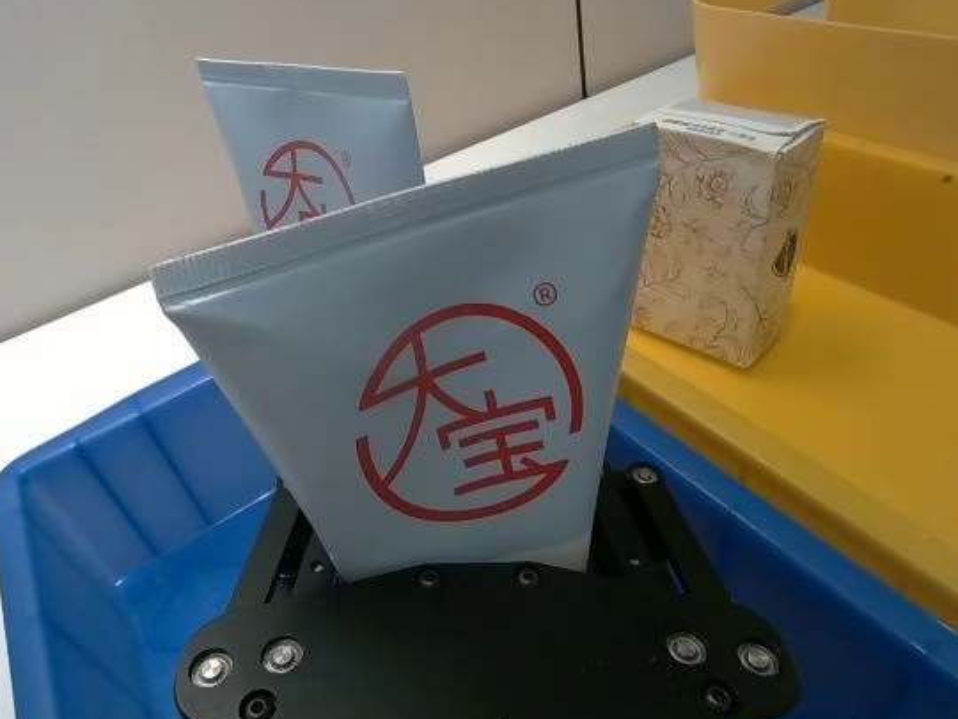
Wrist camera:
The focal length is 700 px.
Q1. Would a 60 mm slot accommodate the red circle logo @ (x=469, y=410) widthwise? Write 1 for yes and 0 for no.
A1. 1

Q2. Is the red circle logo @ (x=469, y=410) farther from the camera than the beige carton, or is it the other way around? Answer in a sentence.
A2. Between the red circle logo @ (x=469, y=410) and the beige carton, the object deeper in the scene is the beige carton.

